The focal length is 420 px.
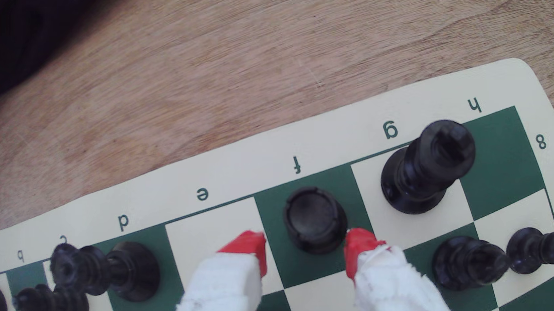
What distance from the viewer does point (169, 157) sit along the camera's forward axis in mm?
163

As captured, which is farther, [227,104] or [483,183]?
[227,104]

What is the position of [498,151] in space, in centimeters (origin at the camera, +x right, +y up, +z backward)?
(8.7, 0.2, -14.3)

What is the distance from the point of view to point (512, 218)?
0.136 metres

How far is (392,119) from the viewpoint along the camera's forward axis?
0.152m

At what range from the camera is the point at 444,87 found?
15.3 cm

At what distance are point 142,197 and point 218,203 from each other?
0.034 meters

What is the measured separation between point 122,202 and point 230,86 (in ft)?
0.219

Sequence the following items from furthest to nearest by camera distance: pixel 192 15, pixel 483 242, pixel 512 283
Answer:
pixel 192 15 > pixel 512 283 > pixel 483 242

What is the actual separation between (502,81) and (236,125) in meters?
0.113

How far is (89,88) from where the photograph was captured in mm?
178

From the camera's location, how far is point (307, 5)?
0.171 m

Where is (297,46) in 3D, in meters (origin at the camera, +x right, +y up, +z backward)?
(0.008, 0.045, -0.166)

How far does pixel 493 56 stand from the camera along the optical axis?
6.06 inches

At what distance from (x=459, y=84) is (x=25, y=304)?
0.638 ft

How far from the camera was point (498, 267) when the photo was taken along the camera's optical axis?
9.6 cm

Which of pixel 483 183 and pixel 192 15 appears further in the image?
pixel 192 15

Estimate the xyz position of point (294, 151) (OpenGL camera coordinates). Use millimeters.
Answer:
(7, 1, -155)

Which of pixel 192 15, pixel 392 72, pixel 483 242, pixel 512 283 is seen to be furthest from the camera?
pixel 192 15

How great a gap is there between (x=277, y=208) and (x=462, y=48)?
0.336 ft

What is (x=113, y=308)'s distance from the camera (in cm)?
15.0

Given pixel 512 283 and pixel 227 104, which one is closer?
pixel 512 283

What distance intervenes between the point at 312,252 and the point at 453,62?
0.317ft
